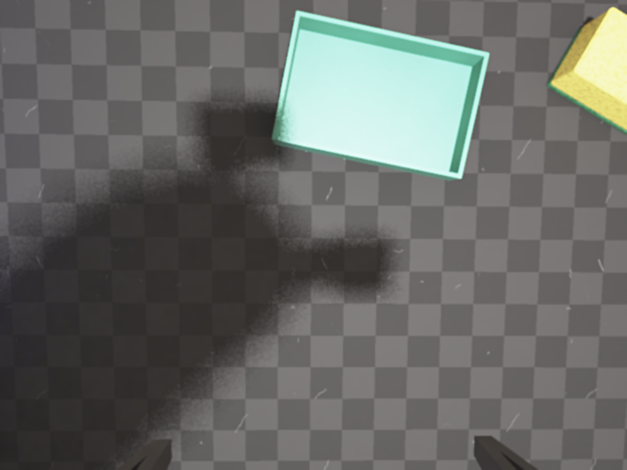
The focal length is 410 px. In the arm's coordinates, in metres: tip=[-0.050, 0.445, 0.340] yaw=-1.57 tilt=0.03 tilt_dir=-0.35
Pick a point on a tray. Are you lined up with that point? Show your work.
Tray: pixel (378, 97)
Where the gripper would land: (310, 275)
Offset right in the picture ≈ 0.060 m
Offset up in the picture ≈ 0.155 m
Picture right, in the arm's axes = (cos(yaw), sin(yaw)) = (cos(-1.57), sin(-1.57)) = (0.001, -1.000)
Picture up, in the arm's axes = (-sin(yaw), cos(yaw)) = (1.000, 0.001)
Move = offset right × picture right + offset up × picture up = 0.060 × (0.001, -1.000) + 0.155 × (1.000, 0.001) = (0.155, -0.060) m
Target = tip + move = (-0.050, 0.445) + (0.155, -0.060) = (0.105, 0.385) m
Length of the move = √(0.155² + (-0.060)²) = 0.166 m
Lined up (within 0.02 m)? 0.166 ≥ 0.02, so no
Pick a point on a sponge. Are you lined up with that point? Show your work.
Sponge: pixel (597, 70)
Where the gripper would land: (310, 275)
Offset right in the picture ≈ 0.224 m
Offset up in the picture ≈ 0.166 m
Picture right, in the arm's axes = (cos(yaw), sin(yaw)) = (cos(-1.57), sin(-1.57)) = (0.001, -1.000)
Picture up, in the arm's axes = (-sin(yaw), cos(yaw)) = (1.000, 0.001)
Move = offset right × picture right + offset up × picture up = 0.224 × (0.001, -1.000) + 0.166 × (1.000, 0.001) = (0.166, -0.224) m
Target = tip + move = (-0.050, 0.445) + (0.166, -0.224) = (0.116, 0.221) m
Length of the move = √(0.166² + (-0.224)²) = 0.279 m
Lined up (within 0.02 m)? 0.279 ≥ 0.02, so no
